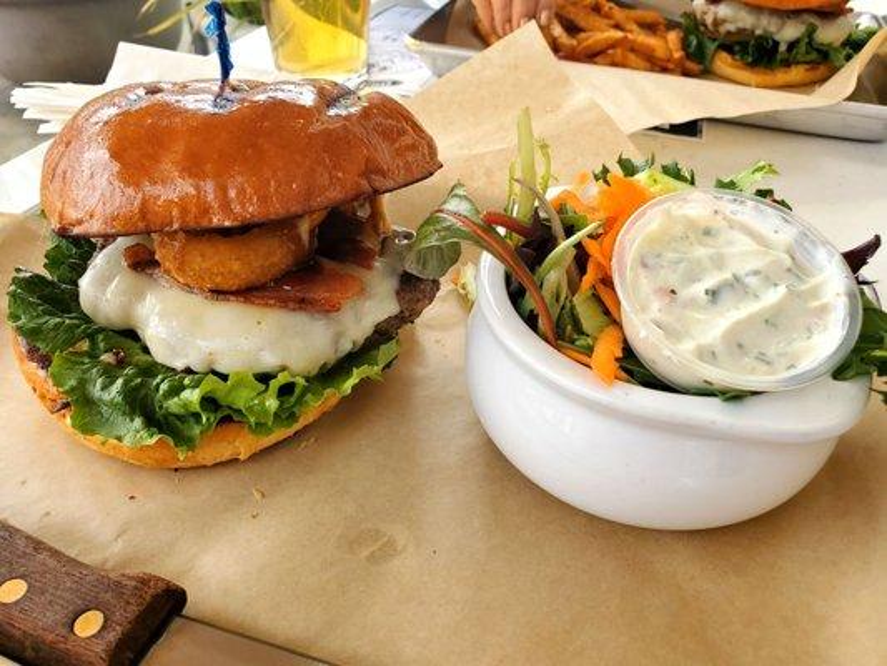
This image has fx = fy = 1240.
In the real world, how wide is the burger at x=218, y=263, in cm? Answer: Around 11 cm, I'd say.
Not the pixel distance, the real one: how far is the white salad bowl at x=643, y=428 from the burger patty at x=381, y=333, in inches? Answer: They're about 4 in apart.
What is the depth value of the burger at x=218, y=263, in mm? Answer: About 351 mm.
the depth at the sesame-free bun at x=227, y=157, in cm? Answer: The sesame-free bun at x=227, y=157 sits about 33 cm away.
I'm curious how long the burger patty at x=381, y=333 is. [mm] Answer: I'd say 126 mm.
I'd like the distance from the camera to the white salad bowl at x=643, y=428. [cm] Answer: That's 32 cm.
